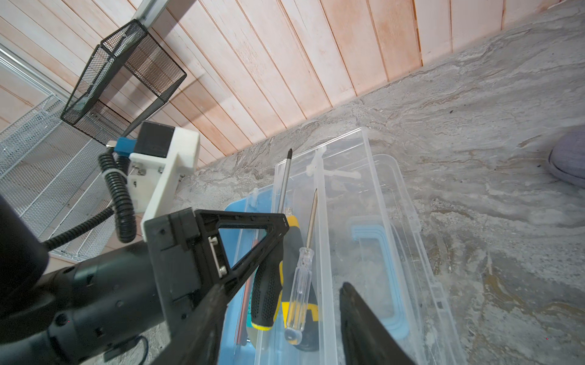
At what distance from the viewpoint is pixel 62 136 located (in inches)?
25.08

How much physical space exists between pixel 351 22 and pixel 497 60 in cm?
24.6

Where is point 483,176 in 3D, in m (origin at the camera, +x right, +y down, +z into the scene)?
(0.255, -0.002, 0.252)

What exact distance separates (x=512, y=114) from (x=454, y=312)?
0.252 m

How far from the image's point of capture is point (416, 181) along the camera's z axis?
0.970ft

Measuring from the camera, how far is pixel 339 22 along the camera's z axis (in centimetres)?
40.9

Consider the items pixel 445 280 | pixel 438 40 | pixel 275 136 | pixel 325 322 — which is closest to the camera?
pixel 325 322

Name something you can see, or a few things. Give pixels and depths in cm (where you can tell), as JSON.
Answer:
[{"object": "clear-handled screwdriver", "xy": [301, 284]}, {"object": "light-blue handle", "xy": [390, 273], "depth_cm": 25.5}]

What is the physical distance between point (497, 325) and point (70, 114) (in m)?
0.892

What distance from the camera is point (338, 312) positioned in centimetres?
24.6

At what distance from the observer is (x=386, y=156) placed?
13.70 inches

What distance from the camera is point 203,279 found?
12.5 cm

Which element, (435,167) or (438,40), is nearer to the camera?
(435,167)

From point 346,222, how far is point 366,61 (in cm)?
34.3

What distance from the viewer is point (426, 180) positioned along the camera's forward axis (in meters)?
0.290

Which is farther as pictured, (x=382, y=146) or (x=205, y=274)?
(x=382, y=146)

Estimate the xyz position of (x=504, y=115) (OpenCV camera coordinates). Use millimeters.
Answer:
(306, -80, 275)

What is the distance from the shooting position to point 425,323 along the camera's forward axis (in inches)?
8.45
